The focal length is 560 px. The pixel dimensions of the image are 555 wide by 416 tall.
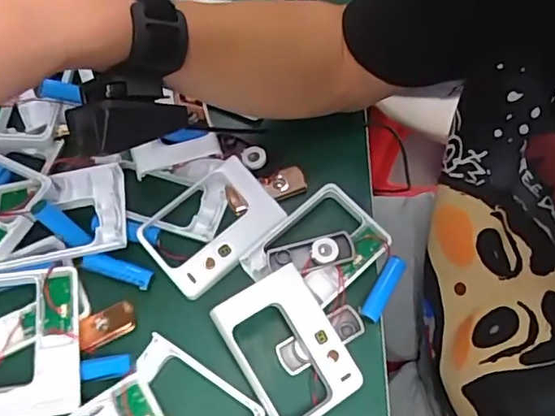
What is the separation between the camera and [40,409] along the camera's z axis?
0.341m

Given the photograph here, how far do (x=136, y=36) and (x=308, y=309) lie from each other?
7.92 inches

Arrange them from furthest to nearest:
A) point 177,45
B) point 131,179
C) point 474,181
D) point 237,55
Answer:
1. point 131,179
2. point 474,181
3. point 237,55
4. point 177,45

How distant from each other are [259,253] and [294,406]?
0.353ft

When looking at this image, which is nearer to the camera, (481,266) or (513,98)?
(513,98)

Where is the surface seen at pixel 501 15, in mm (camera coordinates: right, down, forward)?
(121, -104, 297)

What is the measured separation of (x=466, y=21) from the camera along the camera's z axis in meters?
0.316

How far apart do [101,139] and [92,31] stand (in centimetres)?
5.6

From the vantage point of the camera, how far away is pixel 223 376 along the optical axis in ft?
1.213

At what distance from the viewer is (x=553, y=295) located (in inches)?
13.61

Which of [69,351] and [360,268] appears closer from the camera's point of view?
[69,351]

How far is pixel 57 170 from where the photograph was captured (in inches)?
16.31

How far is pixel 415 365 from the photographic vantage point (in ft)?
1.901

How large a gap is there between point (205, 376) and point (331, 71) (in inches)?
8.82

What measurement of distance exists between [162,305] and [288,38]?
20.2cm

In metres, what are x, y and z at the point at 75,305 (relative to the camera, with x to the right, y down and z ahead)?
(-0.134, 0.065, 0.376)

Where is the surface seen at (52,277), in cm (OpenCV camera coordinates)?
(-15.1, 4.7, 38.1)

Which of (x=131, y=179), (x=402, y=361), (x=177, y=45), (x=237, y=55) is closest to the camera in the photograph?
(x=177, y=45)

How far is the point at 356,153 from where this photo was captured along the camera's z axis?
451 mm

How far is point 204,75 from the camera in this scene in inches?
13.28

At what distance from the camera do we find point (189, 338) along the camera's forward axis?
0.387 m

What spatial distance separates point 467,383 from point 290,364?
120mm
